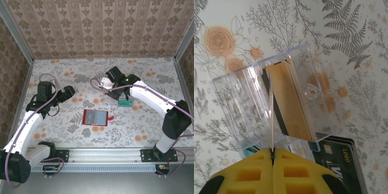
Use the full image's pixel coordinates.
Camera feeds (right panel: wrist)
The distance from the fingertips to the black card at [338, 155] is 105 millimeters.
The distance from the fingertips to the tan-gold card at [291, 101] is 77 millimeters.
